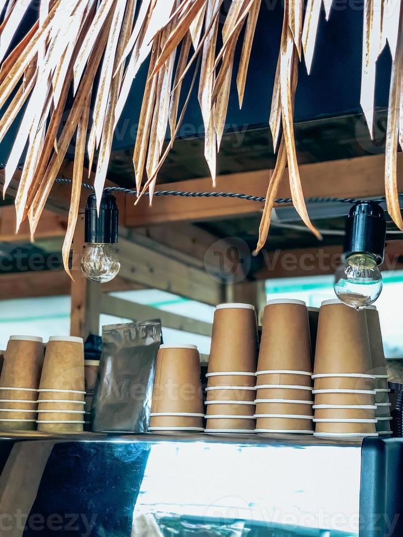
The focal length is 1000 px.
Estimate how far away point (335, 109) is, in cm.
156.8
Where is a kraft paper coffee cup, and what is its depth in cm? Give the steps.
Pixel: (342, 340)
Edge pixels: (336, 300), (346, 373)
Size in pixels = sqrt((346 - 336)^2 + (373 - 300)^2) = 74 px
Real size: about 10.7 cm
Depth = focal length * real size / size in pixels = 1000 * 10.7 / 74 = 144.6 cm
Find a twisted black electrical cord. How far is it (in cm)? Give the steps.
Pixel: (216, 194)
Edge pixels: (57, 180), (400, 194)
Size in pixels = sqrt((400 - 57)^2 + (194 - 180)^2) = 343 px
Real size: about 55.6 cm
Depth = focal length * real size / size in pixels = 1000 * 55.6 / 343 = 162.1 cm
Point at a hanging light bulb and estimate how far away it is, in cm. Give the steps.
Pixel: (362, 256)
Edge pixels: (356, 308), (370, 201)
Size in pixels = sqrt((370 - 356)^2 + (308 - 201)^2) = 108 px
Real size: about 15.2 cm
Depth = focal length * real size / size in pixels = 1000 * 15.2 / 108 = 140.7 cm
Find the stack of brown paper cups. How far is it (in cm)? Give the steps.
Pixel: (343, 374)
Edge pixels: (339, 301), (346, 435)
Size in pixels = sqrt((346 - 339)^2 + (435 - 301)^2) = 134 px
Real size: about 19.4 cm
Depth = focal length * real size / size in pixels = 1000 * 19.4 / 134 = 144.8 cm
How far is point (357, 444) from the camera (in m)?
1.334
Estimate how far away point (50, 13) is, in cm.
152.3
